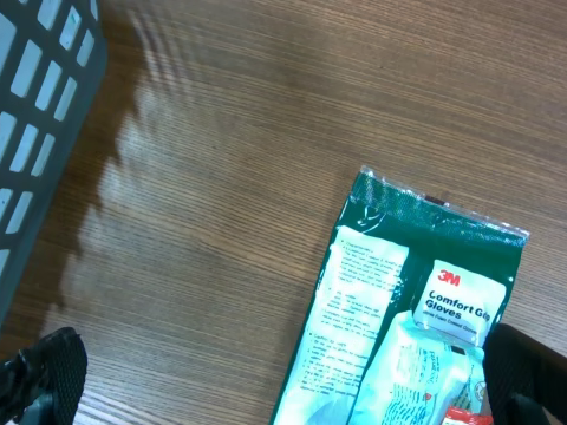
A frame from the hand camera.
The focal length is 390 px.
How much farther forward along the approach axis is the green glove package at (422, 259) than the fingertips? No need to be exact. 16 centimeters
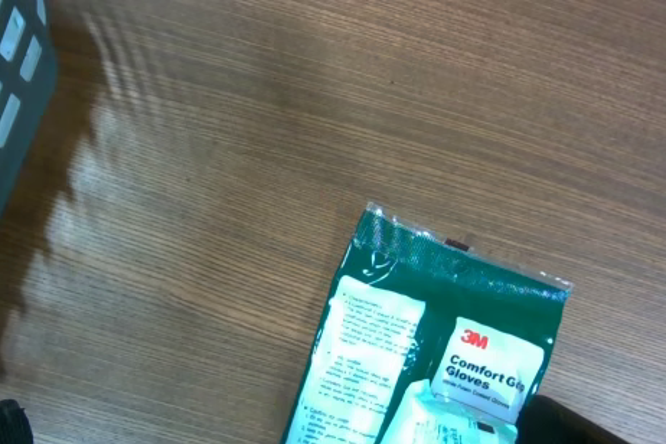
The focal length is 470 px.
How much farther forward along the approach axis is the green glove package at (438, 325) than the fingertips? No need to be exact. 16 centimeters
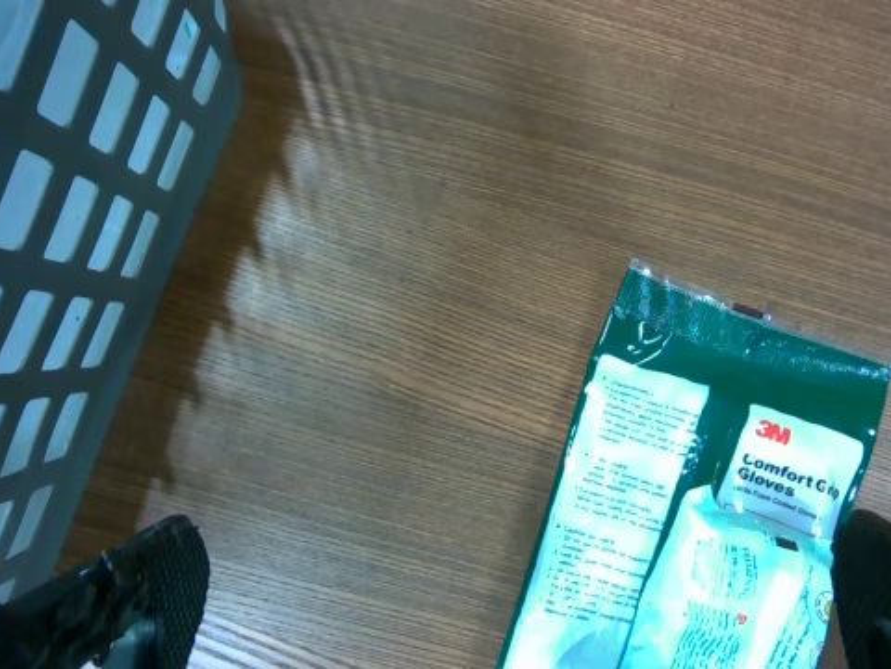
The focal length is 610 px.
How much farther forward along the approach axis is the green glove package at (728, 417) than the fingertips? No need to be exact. 16 centimeters
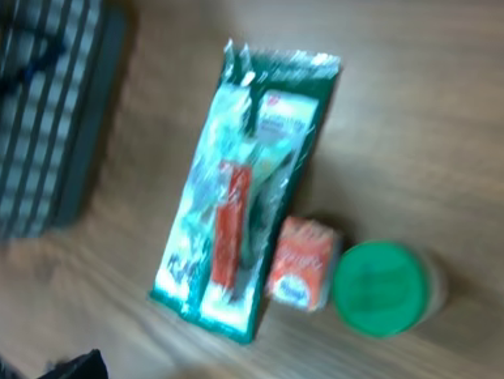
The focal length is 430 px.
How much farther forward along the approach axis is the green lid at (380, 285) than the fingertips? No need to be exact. 17 centimeters
